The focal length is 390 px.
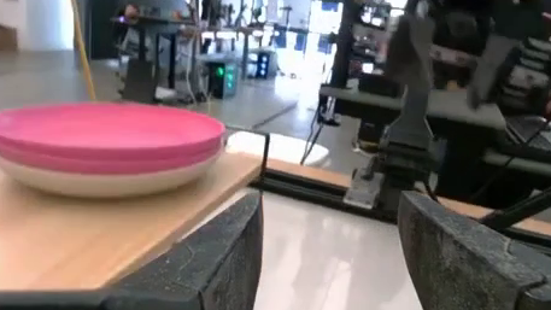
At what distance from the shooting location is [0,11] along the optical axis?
4.751 metres

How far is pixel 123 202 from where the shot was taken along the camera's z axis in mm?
328

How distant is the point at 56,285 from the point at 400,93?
34.93 inches

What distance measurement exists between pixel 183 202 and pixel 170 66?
384.1cm

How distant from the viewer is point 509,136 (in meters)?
0.919

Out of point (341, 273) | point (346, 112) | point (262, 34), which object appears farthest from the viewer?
point (262, 34)

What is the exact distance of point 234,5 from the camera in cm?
451.0

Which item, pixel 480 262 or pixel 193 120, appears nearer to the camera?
pixel 480 262

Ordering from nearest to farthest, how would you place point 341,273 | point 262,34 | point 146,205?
point 146,205 < point 341,273 < point 262,34

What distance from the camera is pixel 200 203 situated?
0.341m

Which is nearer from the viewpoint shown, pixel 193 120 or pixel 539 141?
pixel 193 120

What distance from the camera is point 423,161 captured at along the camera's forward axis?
622 millimetres

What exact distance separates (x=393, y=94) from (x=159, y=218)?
79.5 centimetres

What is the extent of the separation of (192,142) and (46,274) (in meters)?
0.135

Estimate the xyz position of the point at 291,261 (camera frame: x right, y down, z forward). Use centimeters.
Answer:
(2.2, 14.1, 52.2)

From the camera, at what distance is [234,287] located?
0.249ft

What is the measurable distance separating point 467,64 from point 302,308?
306mm

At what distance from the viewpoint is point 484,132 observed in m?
0.862

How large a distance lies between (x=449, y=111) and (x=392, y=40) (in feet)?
2.127

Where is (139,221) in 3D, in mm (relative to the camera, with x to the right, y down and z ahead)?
(-103, 50, 302)

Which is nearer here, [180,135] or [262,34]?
[180,135]

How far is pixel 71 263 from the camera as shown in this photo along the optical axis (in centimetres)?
24.9

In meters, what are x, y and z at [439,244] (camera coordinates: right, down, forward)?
(0.034, 0.019, 0.080)
